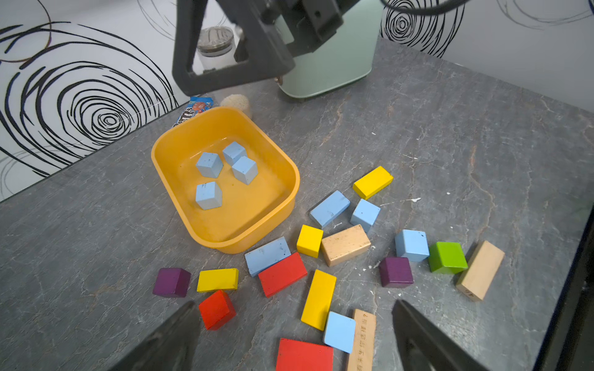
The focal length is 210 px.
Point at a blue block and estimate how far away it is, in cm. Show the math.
Pixel: (324, 213)
Opposite edges: (315, 221), (344, 196)
Span in the image = √((344 - 315)² + (221 - 196)²) = 38 px
True span ≈ 6.0 cm
Distance = focal length · true span / span in the image = 210 · 6.0 / 38 = 33.2 cm
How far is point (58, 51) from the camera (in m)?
0.369
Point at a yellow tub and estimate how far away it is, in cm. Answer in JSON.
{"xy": [227, 228], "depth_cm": 32.5}
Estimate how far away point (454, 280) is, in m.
0.271
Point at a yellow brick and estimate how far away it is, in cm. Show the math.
Pixel: (376, 181)
Opposite edges: (357, 193), (388, 172)
Span in the image = √((388 - 357)² + (193 - 172)²) = 37 px
True span ≈ 6.5 cm
Distance = focal length · true span / span in the image = 210 · 6.5 / 37 = 36.9 cm
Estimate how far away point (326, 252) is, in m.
0.271
